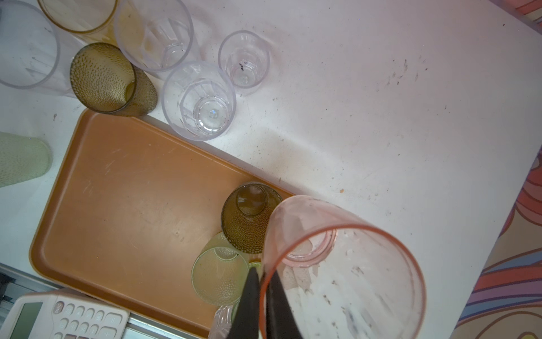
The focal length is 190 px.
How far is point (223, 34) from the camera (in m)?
0.295
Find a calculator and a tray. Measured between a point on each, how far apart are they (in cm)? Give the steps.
Calculator: pixel (55, 314), depth ≈ 28.3 cm
Tray: pixel (130, 219), depth ≈ 30.3 cm
Difference in the image plane ≈ 16.4 cm
Depth difference = 30.3 - 28.3 = 2.0 cm
Straight-line distance = √(difference in the image plane² + depth difference²) = √(16.4² + 2.0²) = 16.5 cm
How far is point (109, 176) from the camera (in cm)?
29.7
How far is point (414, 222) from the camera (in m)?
0.339
